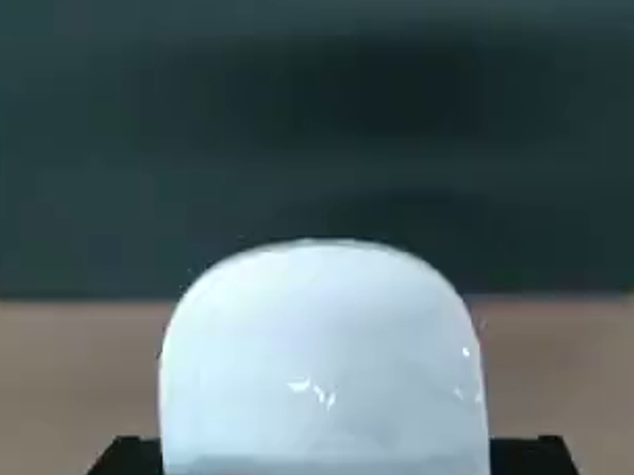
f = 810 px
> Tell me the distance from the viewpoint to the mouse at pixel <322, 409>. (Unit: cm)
~13 centimetres.
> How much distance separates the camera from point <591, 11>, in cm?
~20 centimetres.
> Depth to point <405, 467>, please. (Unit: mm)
~128 millimetres.
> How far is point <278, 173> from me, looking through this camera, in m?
~0.23 metres.
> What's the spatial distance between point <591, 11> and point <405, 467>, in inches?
~5 inches.
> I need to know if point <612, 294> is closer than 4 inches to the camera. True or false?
False.
